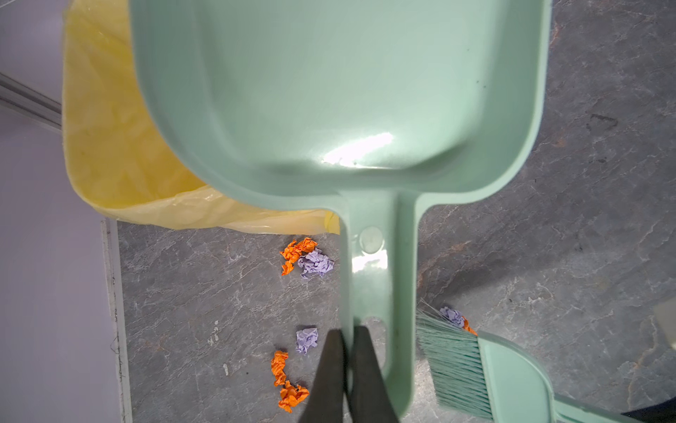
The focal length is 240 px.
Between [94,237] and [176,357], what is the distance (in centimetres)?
27.2

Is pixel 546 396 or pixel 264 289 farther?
pixel 264 289

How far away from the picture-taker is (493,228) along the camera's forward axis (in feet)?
1.25

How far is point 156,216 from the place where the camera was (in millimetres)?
155

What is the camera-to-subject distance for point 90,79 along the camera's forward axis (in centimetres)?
19.2

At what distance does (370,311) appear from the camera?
0.307ft

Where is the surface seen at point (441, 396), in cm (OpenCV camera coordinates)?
(11.3, 20.1, 27.2)

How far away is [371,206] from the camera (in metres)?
0.09

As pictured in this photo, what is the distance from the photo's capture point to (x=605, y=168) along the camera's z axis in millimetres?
383

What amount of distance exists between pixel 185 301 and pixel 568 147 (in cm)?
68.9

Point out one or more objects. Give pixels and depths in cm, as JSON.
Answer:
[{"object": "yellow bag", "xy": [109, 146], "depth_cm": 19.2}, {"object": "dustpan", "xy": [329, 92], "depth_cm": 10.0}]

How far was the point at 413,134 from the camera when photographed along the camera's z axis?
0.11 meters

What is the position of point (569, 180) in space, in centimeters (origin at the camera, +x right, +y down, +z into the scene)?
(36.8, -4.2, 38.4)

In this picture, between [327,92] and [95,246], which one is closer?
[327,92]

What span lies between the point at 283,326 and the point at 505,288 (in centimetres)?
35.1

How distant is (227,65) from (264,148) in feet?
0.10

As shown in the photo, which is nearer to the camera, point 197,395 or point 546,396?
point 546,396

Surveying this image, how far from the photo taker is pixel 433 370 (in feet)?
0.89
